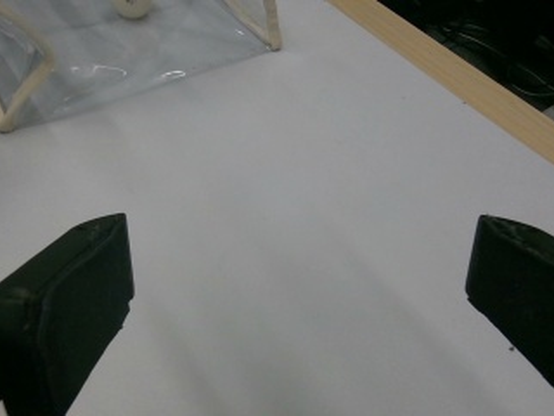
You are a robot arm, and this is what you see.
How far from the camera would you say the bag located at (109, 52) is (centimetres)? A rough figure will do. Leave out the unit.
33
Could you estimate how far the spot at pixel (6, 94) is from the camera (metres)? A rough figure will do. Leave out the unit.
0.28
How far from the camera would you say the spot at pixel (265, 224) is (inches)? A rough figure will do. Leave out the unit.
10
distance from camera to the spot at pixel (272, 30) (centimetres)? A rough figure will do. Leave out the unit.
34
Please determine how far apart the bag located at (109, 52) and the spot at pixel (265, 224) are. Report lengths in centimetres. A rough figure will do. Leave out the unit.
22
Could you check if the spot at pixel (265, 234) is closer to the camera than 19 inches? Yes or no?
Yes
